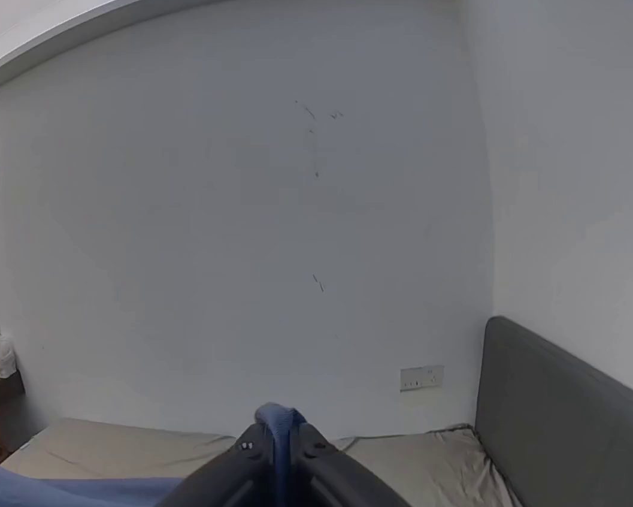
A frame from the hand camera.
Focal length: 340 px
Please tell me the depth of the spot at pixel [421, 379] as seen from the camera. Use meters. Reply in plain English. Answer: The distance between the lens and the spot at pixel [421, 379] is 1.256 meters.
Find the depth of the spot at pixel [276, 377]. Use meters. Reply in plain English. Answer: The spot at pixel [276, 377] appears at a camera distance of 1.255 meters.
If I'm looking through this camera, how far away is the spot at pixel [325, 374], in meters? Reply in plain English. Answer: The camera is separated from the spot at pixel [325, 374] by 1.254 meters.
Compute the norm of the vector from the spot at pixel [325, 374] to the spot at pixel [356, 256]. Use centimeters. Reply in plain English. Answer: Straight-line distance, the spot at pixel [325, 374] to the spot at pixel [356, 256]: 46.5 centimeters.
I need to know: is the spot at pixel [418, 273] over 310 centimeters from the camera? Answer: No.
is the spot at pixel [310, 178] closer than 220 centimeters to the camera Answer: Yes.
